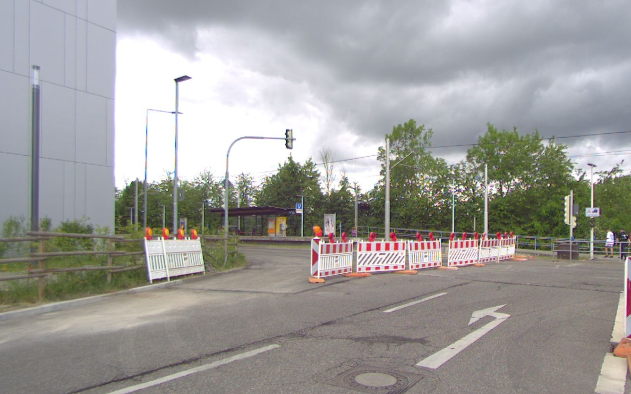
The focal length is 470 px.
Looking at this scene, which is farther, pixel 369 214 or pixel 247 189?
pixel 247 189

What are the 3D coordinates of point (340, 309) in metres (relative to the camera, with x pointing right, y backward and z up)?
(0.45, -8.11, -1.91)

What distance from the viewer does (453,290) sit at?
33.6ft

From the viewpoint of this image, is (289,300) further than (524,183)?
No

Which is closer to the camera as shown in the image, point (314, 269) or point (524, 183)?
point (314, 269)

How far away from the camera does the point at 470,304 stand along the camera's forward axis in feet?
28.5

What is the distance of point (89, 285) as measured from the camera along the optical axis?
32.0 feet

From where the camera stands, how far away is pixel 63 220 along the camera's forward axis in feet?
56.5

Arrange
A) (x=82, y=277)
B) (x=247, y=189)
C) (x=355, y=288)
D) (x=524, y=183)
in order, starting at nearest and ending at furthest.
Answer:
(x=82, y=277) → (x=355, y=288) → (x=524, y=183) → (x=247, y=189)

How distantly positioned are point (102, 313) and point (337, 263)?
7.62 m

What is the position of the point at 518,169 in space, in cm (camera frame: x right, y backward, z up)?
(1701, -3818, 223)

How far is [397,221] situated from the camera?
47280mm

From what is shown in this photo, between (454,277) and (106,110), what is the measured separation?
16.0 meters

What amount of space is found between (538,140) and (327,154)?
2514 centimetres

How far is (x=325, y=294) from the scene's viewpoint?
968 centimetres

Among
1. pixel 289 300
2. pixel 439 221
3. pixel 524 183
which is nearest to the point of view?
pixel 289 300

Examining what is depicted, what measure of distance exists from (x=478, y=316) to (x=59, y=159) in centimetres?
1750

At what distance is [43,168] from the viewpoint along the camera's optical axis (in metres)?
18.5

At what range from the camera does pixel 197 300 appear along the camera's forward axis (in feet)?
29.1

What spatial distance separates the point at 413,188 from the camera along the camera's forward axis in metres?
46.8

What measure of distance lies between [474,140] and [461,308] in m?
38.3

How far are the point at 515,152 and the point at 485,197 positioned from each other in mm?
4719

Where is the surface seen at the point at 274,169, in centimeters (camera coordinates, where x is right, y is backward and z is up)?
(-534, -6261, 347)
